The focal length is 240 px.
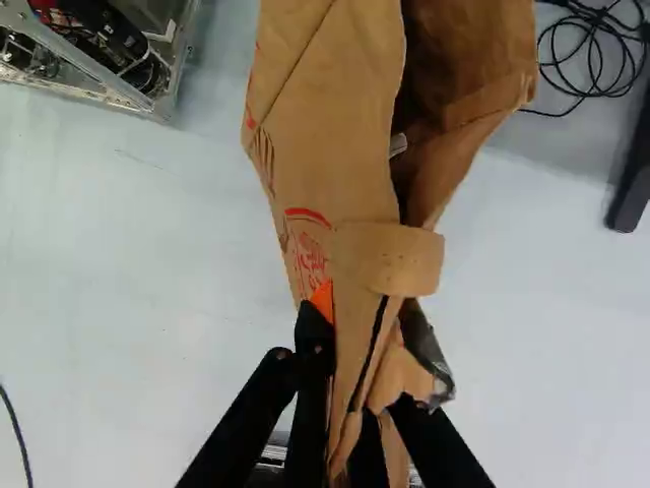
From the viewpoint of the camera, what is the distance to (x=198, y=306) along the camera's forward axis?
25.88 inches

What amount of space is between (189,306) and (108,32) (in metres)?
0.59

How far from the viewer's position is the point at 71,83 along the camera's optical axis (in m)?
0.54

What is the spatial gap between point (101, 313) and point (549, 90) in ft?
4.43

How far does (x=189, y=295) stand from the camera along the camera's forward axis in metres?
0.66

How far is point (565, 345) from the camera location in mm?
664

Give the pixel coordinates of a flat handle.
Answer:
(391, 259)

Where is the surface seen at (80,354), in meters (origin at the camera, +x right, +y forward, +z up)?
(-0.729, 0.671, -0.286)

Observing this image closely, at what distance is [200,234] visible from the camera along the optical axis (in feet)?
2.10

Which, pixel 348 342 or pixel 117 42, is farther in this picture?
pixel 117 42

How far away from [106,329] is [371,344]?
34.69 inches

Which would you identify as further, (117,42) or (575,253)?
(575,253)

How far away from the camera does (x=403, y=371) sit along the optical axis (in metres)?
0.11

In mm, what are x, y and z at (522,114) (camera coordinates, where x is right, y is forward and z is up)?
(489, 616, 365)

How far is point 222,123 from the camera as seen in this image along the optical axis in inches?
24.13

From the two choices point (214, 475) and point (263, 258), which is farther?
point (263, 258)

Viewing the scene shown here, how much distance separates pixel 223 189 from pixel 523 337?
0.91 metres

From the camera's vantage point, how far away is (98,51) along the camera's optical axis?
0.43 meters
